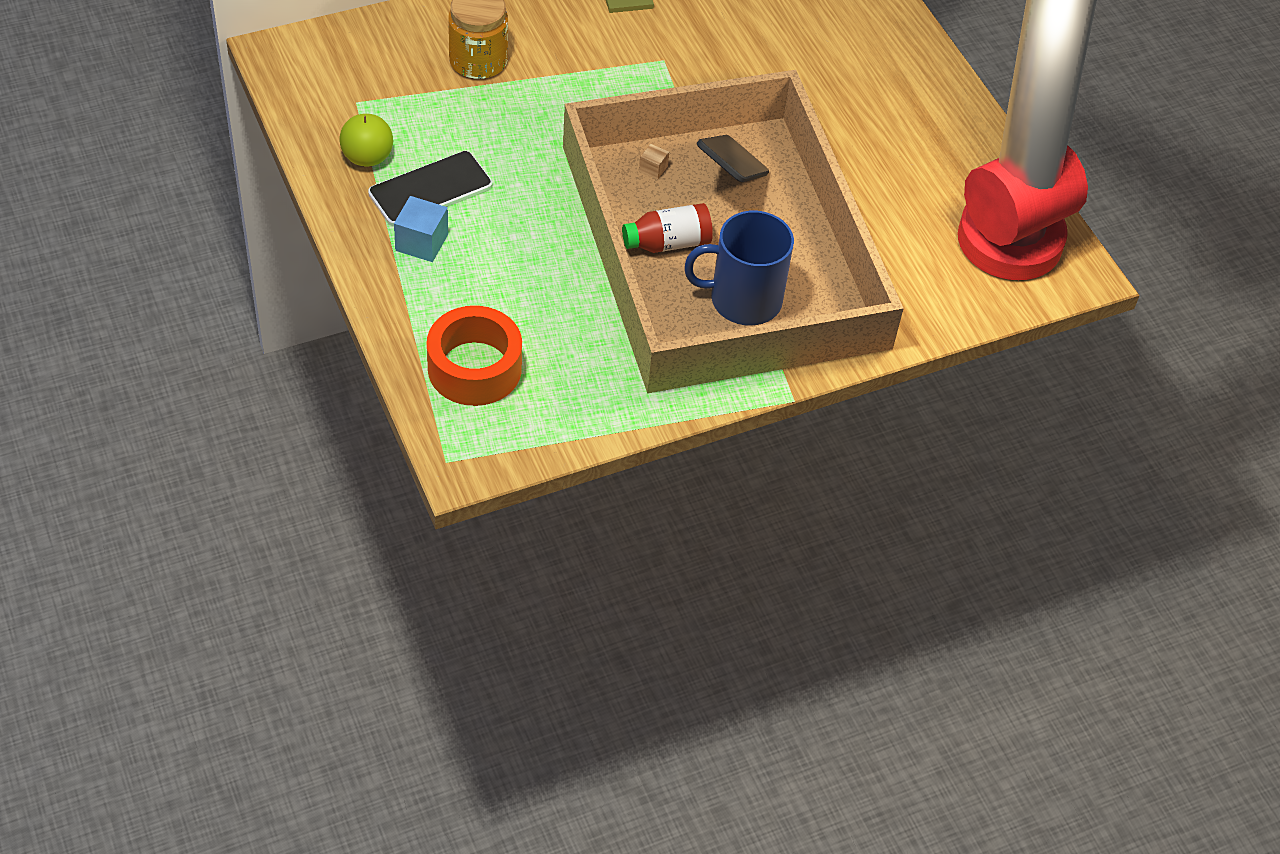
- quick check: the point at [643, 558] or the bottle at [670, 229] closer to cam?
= bottle at [670, 229]
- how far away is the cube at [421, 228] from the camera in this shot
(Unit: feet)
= 7.6
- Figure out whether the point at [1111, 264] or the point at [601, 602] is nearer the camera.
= point at [1111, 264]
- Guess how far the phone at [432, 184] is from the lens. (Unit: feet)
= 7.9
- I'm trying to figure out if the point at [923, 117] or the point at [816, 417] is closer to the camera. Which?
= point at [923, 117]
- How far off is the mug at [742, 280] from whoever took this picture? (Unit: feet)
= 7.4
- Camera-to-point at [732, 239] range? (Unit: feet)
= 7.6
